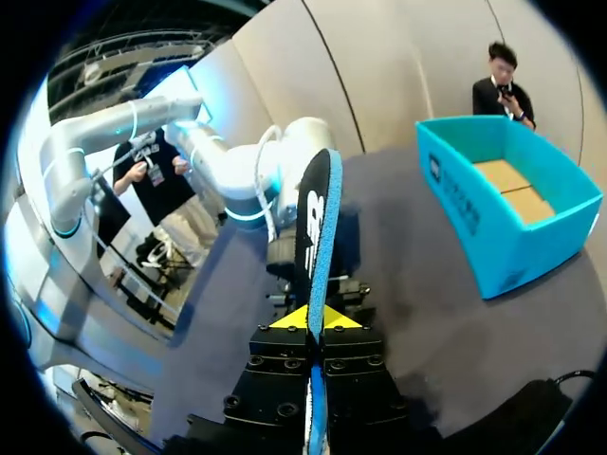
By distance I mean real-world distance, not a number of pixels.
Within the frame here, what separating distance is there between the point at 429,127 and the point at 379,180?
0.198 meters

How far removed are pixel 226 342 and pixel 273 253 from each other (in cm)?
25.1

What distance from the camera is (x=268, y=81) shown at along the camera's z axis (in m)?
1.263

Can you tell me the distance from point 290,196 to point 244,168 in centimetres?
9.7

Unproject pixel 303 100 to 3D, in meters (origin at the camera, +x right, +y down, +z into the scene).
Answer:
(-0.107, -1.027, 1.295)

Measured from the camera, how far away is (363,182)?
20.55 inches

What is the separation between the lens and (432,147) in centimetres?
31.7

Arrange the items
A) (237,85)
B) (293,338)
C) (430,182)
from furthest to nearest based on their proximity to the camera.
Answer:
(237,85)
(430,182)
(293,338)

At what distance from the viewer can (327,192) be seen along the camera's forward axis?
9.4cm

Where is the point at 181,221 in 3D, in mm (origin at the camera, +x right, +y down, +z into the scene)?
(-810, -70, 999)

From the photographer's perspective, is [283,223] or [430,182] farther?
[430,182]

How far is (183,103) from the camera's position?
14.12 inches

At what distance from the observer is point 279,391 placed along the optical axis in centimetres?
5.4

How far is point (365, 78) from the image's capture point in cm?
103.2

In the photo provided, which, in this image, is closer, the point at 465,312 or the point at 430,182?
the point at 465,312

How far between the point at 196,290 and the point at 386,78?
157.2 centimetres

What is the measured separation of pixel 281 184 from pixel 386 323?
9.95 inches

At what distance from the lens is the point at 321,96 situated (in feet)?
3.964

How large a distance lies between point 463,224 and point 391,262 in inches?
5.51

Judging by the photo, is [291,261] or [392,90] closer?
[291,261]

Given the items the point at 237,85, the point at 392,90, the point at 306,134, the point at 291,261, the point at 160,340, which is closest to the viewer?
the point at 291,261

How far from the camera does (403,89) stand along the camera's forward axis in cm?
105.9

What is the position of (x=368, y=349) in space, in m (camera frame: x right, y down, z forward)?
(0.022, 0.050, 0.073)
